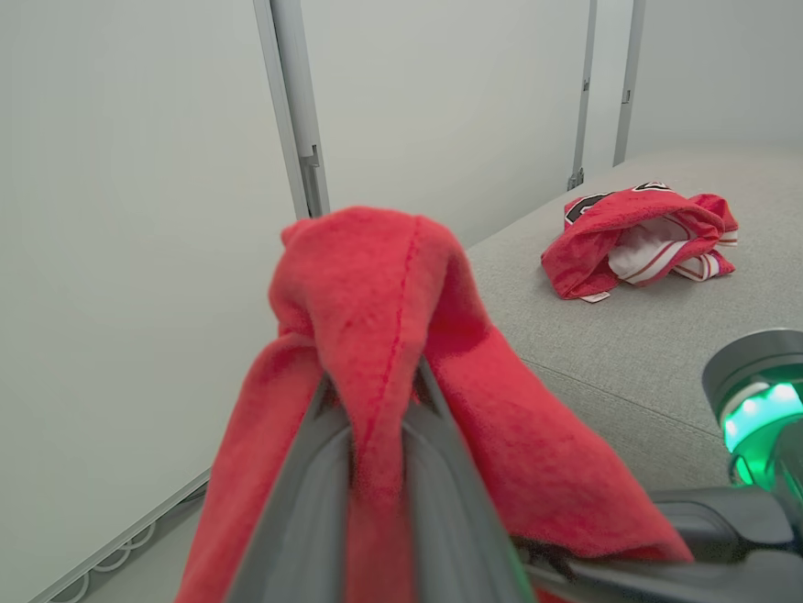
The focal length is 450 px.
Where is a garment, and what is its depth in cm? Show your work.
Pixel: (643, 232)
Endpoints: (632, 188), (645, 284)
Apparent size = √((645 − 632)² + (284 − 188)²) = 97 px
Actual size ≈ 9.9 cm
Depth = focal length × actual size ÷ apparent size = 450 × 9.9 ÷ 97 = 45.9 cm
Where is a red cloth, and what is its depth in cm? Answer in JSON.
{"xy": [554, 487], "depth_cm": 10.1}
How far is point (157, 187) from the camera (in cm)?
54.4
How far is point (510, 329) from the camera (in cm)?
48.0
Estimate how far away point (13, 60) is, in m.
0.414
